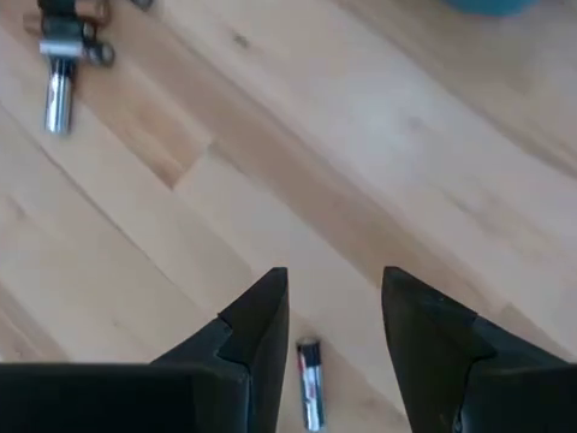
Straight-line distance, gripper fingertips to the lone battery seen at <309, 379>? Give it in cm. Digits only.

13.5

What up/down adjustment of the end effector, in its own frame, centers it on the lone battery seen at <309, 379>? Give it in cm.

down by 10.8

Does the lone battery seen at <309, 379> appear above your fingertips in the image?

no

